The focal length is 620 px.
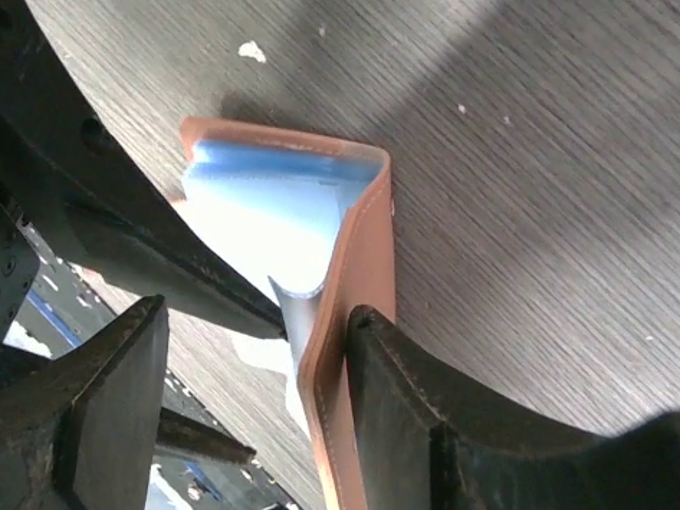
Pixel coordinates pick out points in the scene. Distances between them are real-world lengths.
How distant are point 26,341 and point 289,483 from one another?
21.3 centimetres

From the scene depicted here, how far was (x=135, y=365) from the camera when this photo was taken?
0.356 feet

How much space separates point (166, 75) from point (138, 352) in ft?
0.431

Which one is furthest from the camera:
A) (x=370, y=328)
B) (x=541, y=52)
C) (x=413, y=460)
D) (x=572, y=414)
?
(x=572, y=414)

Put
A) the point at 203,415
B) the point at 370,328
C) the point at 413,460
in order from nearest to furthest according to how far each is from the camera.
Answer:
the point at 413,460 → the point at 370,328 → the point at 203,415

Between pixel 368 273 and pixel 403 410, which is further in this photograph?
pixel 368 273

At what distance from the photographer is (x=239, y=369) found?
11.41 inches

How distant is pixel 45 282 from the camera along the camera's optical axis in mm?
350

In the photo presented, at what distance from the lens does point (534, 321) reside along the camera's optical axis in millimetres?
191

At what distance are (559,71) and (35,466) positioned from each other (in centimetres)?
13.6

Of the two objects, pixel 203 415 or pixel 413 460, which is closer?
pixel 413 460

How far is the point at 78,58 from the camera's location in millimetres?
231

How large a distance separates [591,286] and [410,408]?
10.6 cm

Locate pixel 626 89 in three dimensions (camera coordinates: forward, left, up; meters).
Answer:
(0.144, -0.063, 0.037)

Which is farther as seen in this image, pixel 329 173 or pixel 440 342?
pixel 440 342

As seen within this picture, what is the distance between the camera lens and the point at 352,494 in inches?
5.81

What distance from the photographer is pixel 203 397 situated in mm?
323

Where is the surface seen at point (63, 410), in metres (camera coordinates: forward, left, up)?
(0.078, 0.036, -0.020)

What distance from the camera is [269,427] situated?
0.303 metres

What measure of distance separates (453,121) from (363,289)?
0.170ft

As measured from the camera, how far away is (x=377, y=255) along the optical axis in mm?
175

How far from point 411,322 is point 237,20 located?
114 millimetres

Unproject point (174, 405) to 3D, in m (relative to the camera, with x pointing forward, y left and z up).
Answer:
(0.347, 0.094, -0.086)
